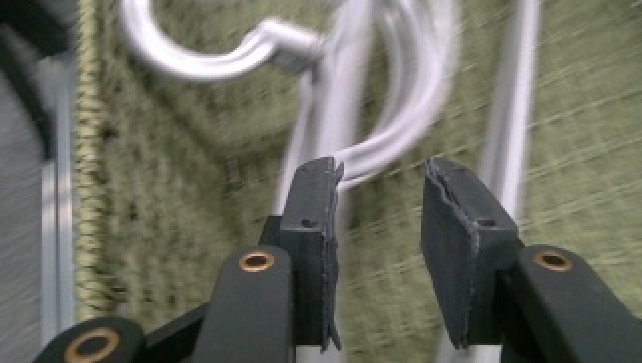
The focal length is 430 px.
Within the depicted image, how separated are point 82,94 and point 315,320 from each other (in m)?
0.102

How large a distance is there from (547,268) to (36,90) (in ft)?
4.095

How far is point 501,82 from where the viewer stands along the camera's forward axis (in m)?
0.230

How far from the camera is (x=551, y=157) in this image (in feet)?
0.692

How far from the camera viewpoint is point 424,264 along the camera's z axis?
204mm

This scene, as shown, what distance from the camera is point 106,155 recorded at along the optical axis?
0.420 feet

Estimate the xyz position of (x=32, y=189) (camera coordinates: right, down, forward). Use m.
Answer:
(-0.674, 0.018, 1.029)

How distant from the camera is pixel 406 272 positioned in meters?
0.205

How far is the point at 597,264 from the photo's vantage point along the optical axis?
0.189 meters

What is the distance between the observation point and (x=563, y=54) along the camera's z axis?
0.230 metres

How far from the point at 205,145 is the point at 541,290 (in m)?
0.189

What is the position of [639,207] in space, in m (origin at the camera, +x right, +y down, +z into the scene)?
(0.148, 0.012, 0.194)

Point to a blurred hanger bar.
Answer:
(338, 80)

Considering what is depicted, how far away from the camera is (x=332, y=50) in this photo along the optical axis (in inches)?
7.49

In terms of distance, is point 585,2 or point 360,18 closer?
point 360,18

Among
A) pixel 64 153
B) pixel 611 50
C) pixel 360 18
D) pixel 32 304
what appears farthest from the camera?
pixel 64 153

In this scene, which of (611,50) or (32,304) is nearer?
(611,50)

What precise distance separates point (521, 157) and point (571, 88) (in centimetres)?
5.0
